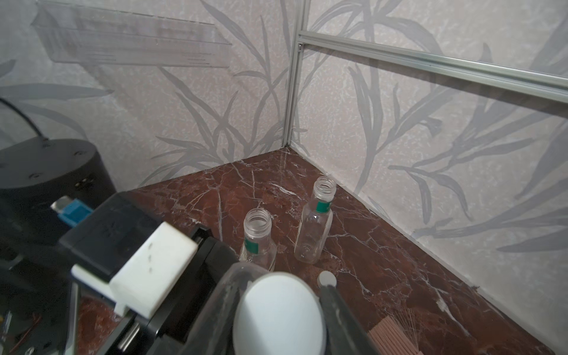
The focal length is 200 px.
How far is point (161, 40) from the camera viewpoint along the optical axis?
1.445 feet

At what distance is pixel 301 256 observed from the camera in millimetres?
458

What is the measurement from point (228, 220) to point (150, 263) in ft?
1.533

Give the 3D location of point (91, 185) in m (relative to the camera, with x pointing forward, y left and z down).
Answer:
(0.145, 0.136, 0.004)

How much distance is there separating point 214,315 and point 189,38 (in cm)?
65.9

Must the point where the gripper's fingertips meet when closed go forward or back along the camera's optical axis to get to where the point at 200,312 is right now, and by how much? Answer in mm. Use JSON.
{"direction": "forward", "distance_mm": 73}

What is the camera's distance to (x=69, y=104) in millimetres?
487

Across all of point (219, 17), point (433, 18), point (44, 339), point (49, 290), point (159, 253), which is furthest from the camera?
point (219, 17)

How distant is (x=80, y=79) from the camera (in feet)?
1.558

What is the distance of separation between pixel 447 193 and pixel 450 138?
0.412 feet

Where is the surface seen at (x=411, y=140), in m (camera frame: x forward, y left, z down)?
(0.524, -0.351, -0.094)

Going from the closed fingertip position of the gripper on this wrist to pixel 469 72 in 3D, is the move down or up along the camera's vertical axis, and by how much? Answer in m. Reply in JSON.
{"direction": "up", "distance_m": 0.239}

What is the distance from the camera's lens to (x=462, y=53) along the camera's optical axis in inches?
15.99

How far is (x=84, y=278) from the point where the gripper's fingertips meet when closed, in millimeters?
95

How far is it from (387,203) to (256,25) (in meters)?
0.663

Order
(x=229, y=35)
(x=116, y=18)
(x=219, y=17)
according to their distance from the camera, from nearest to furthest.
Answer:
1. (x=116, y=18)
2. (x=219, y=17)
3. (x=229, y=35)

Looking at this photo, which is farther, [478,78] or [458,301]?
[458,301]

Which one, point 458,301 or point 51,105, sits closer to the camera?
point 458,301

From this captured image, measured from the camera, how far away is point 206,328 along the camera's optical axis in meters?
0.067

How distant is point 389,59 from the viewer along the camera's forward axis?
0.482m

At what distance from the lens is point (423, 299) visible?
0.429 m

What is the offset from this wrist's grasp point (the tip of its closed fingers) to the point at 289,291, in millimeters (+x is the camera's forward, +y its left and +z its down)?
(-17, -4, -10)

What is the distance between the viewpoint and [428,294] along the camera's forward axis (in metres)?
0.437

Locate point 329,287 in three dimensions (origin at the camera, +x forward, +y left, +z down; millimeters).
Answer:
(89, -23, 45)

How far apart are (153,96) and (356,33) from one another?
60.2 centimetres

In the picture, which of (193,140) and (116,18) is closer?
(116,18)

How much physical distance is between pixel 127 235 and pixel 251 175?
0.618 metres
